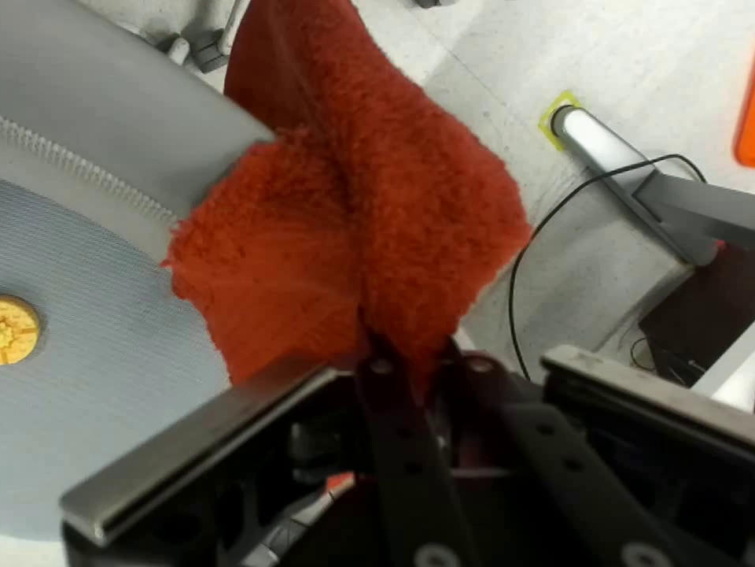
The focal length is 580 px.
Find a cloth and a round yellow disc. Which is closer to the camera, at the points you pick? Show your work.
Cloth: pixel (346, 266), depth: about 15.9 cm
Round yellow disc: pixel (0, 327), depth: about 59.9 cm
Compare the depths: 15.9 < 59.9
Closer: cloth
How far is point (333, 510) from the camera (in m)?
0.10
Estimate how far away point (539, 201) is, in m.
1.15
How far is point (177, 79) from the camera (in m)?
0.14
